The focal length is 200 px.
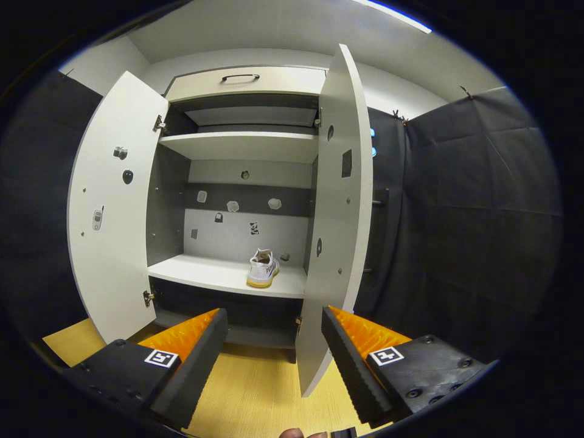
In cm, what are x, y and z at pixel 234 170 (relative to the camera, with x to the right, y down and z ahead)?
(-22.4, -22.2, 72.6)

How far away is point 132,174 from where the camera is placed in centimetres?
35.7

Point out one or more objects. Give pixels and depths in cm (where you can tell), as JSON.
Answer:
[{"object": "shoe cabinet", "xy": [241, 146], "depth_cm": 55.1}, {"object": "ceiling light strip", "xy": [399, 16]}, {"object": "white wall", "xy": [406, 91]}]

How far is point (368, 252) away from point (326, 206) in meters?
0.820

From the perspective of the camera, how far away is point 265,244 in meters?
0.737

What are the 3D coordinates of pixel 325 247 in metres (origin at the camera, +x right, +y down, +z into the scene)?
(0.059, 0.056, 0.336)

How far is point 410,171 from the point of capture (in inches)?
39.11

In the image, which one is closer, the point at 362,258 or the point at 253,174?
the point at 362,258

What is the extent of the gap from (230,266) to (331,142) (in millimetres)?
542

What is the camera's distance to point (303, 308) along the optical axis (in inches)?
17.54

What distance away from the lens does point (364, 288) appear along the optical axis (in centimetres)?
106.6

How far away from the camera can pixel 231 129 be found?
2.265 ft

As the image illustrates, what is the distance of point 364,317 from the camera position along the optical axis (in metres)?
1.086

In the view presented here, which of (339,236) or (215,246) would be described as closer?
(339,236)

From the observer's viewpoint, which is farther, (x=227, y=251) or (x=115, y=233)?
(x=227, y=251)

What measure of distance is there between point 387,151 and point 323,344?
1.163m

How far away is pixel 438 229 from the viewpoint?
0.761 m

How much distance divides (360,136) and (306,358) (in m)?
0.454
